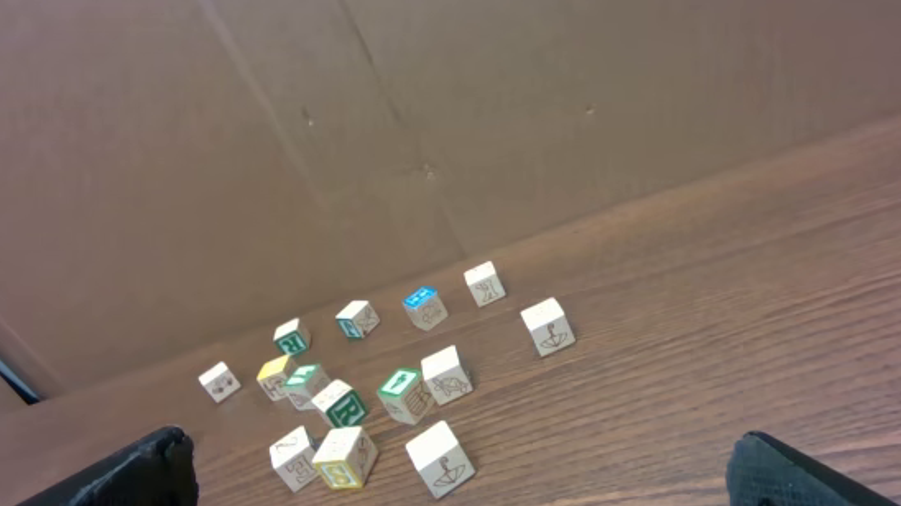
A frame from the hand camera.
I want to touch the pale block seen at (444, 469). How should I move, in my own frame (cm)?
2.0 left, 18.4 down, 17.8 forward

